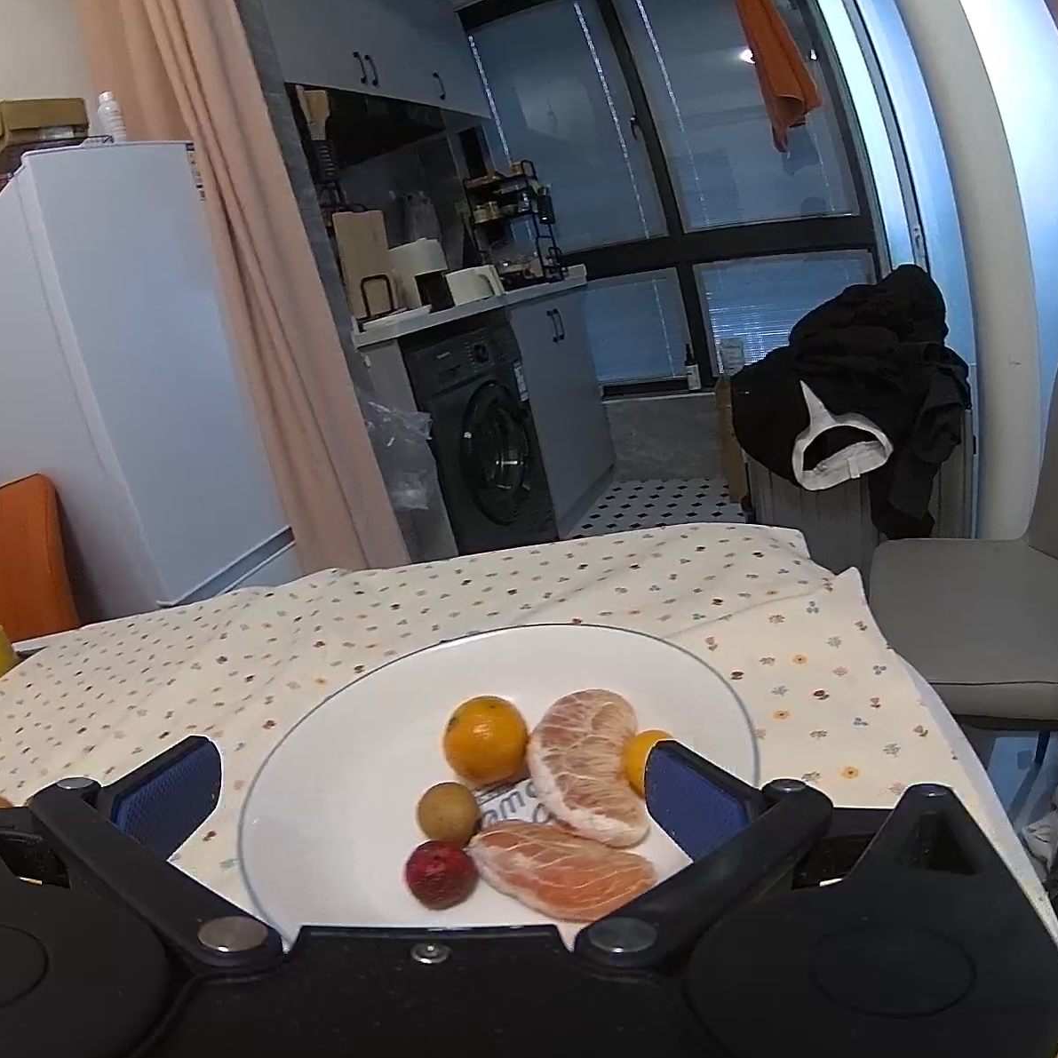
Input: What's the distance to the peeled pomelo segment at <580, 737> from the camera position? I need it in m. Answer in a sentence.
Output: The peeled pomelo segment at <580, 737> lies at roughly 0.270 m from the camera.
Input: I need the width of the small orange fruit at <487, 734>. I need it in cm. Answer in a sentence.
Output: The true width of the small orange fruit at <487, 734> is 3.6 cm.
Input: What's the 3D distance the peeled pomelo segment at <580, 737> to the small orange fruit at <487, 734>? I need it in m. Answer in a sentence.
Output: A straight line from the peeled pomelo segment at <580, 737> to the small orange fruit at <487, 734> would be 0.040 m long.
